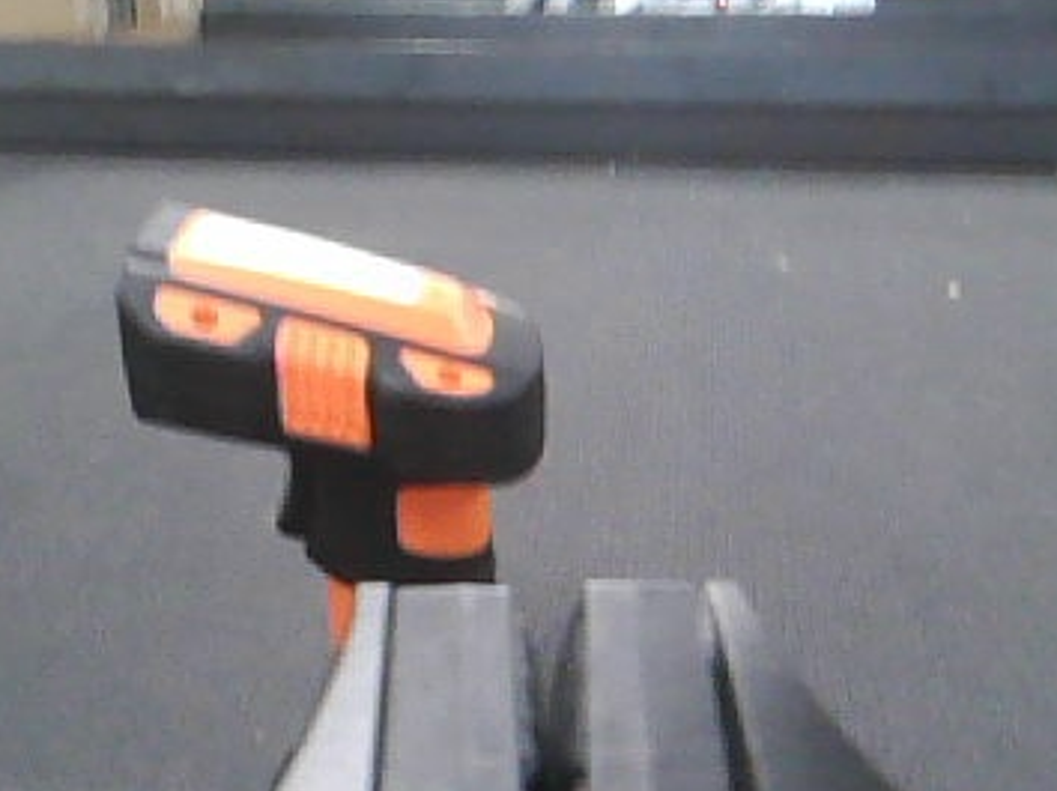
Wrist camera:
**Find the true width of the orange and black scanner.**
9.8 centimetres

